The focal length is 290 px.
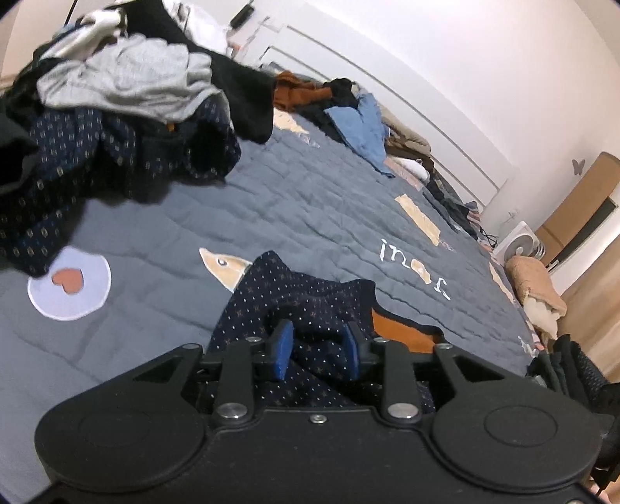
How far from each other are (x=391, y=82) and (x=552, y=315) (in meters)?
1.70

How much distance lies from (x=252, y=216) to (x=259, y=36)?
5.670 feet

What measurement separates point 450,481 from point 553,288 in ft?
6.71

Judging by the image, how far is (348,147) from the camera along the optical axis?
975 mm

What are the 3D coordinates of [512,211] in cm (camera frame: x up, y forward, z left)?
(30.7, 176.1, -149.2)

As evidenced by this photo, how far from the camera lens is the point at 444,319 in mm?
473

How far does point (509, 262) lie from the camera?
62.86 inches

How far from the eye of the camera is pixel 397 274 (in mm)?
476

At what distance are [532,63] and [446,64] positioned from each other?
2.252 ft

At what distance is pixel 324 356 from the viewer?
0.642 feet

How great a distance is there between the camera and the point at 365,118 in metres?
1.06

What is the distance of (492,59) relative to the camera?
1.27 meters

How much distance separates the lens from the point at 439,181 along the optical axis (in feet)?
5.36

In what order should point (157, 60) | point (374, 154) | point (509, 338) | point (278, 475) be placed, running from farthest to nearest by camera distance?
point (374, 154), point (509, 338), point (157, 60), point (278, 475)

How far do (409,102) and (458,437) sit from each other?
1.80 meters

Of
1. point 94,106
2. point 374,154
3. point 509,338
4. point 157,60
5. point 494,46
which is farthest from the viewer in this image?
point 494,46

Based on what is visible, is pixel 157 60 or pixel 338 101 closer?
pixel 157 60

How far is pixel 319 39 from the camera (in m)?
1.38

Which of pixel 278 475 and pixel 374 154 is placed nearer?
pixel 278 475

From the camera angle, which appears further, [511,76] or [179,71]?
[511,76]

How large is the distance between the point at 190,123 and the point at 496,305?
0.89 metres

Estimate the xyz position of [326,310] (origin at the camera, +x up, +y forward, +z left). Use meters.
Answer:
(-0.043, 0.211, -0.012)

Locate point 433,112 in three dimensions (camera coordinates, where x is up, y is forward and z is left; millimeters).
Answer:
(848, 1502, -738)
